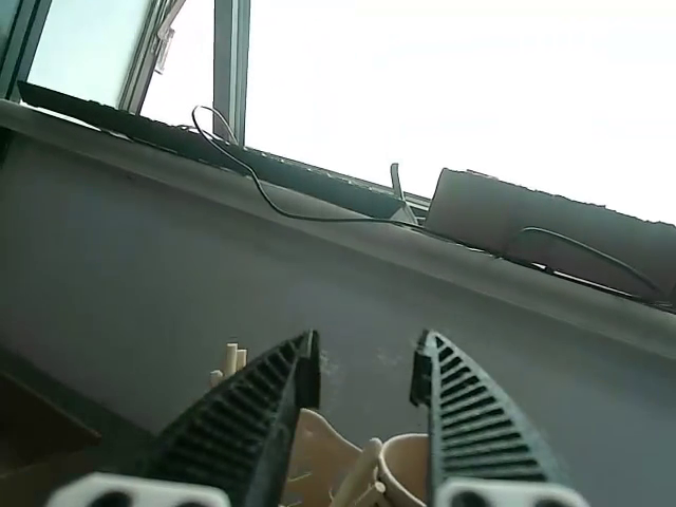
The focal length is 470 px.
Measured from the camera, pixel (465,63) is 72.0 cm away.
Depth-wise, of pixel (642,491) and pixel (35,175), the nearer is pixel (642,491).
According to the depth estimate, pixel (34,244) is 57.3 cm from the camera.
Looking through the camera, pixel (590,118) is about 67.4 cm away.
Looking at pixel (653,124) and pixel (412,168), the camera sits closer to pixel (653,124).
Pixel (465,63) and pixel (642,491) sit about 59.6 cm from each other.
